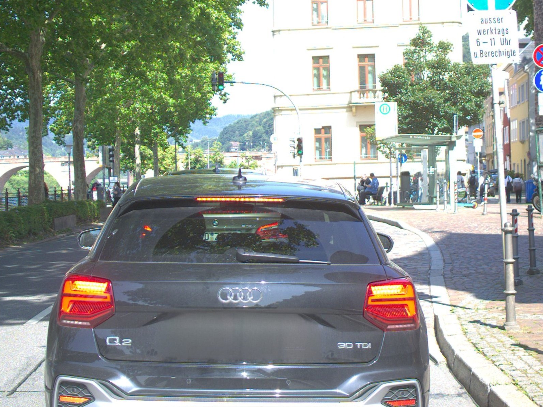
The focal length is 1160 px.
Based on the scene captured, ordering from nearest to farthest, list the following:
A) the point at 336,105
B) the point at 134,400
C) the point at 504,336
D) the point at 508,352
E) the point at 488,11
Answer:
the point at 134,400, the point at 508,352, the point at 504,336, the point at 488,11, the point at 336,105

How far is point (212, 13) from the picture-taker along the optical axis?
124 ft

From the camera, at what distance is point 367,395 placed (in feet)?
16.3

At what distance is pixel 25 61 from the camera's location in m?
40.7

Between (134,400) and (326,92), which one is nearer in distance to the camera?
(134,400)

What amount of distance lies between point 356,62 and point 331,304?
64405 mm

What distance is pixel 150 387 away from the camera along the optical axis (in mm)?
4889

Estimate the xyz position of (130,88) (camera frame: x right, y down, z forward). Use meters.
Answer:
(-8.56, -6.93, 70.31)

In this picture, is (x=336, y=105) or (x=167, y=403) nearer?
(x=167, y=403)

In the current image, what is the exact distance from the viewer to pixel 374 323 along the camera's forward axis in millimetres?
4972

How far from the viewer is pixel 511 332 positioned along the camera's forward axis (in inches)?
377

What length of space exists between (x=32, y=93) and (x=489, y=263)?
34.1 meters

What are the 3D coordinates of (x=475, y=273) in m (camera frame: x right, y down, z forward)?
(2.78, 0.95, 15.90)

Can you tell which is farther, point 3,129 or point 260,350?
point 3,129

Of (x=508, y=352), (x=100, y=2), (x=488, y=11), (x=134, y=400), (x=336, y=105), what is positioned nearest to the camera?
(x=134, y=400)

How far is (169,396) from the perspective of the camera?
487 centimetres

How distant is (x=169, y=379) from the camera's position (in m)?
4.91

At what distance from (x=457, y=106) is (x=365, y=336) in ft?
127

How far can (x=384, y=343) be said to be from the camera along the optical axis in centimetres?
498

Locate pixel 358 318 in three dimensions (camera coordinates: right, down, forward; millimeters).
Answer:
(381, 500, 5104)

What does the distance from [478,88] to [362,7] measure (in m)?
26.5

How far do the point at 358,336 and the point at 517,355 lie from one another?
3.65 meters

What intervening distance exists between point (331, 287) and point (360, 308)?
201mm
